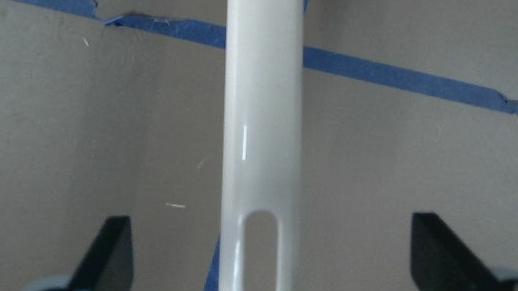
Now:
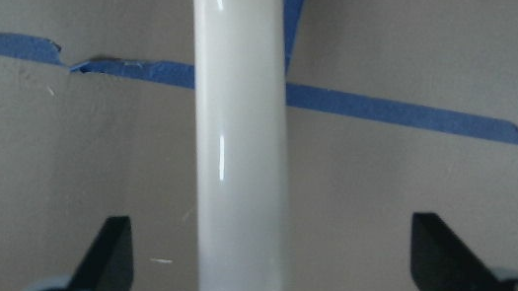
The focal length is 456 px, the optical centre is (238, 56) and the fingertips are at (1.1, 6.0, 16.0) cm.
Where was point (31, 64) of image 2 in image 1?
[69, 17]
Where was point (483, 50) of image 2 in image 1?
[475, 23]
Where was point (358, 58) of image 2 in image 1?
[363, 26]
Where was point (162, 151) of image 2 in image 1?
[182, 102]
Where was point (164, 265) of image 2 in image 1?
[177, 210]
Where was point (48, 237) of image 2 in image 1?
[74, 178]
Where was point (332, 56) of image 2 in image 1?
[339, 23]
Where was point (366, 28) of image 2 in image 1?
out of view
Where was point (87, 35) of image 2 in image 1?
out of view
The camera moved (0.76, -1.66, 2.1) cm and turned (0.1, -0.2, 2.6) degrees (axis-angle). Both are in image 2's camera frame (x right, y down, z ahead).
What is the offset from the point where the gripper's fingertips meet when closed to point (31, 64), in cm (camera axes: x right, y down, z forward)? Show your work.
Same point in image 1: (69, 17)
Lens distortion: small
Corrected for the turn = (69, 17) rotated by (-0.1, 0.2, -2.6) degrees = (69, 26)
Shift in x = 69 - 31 = 38 px
Pixels from centre = 69 - 238 = -169 px
Depth = (focal length * move right - pixels from centre * move ahead) / shift = (456 * 0.76 - (-169) * 2.1) / 38 = (346.56 - (-354.9)) / 38 = 701.46 / 38 = 18.5 cm
Right of the camera = (x - centre x) * depth / focal length = (31 - 238) * 18.5 / 456 = -8.4 cm
Down from the camera = (y - centre y) * depth / focal length = (64 - 56) * 18.5 / 456 = 0.3 cm
Offset = (right, down, depth) - fingertips = (-8.4, 0.3, 18.5) - (1.1, 6.0, 16.0) = (-9.5, -5.7, 2.5) cm
Would the fingertips close on that exact spot? no
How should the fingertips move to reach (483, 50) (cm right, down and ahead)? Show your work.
Same point in image 1: (475, 23)
Lens distortion: small
Corrected for the turn = (475, 23) rotated by (-0.1, 0.2, -2.6) degrees = (475, 13)
Shift in y = 13 - 50 = -37 px
Pixels from centre = 13 - 56 = -43 px
Depth = (focal length * move down - pixels from centre * move ahead) / shift = (456 * (-1.66) - (-43) * 2.1) / (-37) = (-756.96 - (-90.3)) / (-37) = -666.66 / (-37) = 18.0 cm
Right of the camera = (x - centre x) * depth / focal length = (483 - 238) * 18.0 / 456 = 9.7 cm
Down from the camera = (y - centre y) * depth / focal length = (50 - 56) * 18.0 / 456 = -0.2 cm
Offset = (right, down, depth) - fingertips = (9.7, -0.2, 18.0) - (1.1, 6.0, 16.0) = (8.6, -6.2, 2.0) cm
Would the fingertips close on that exact spot? no
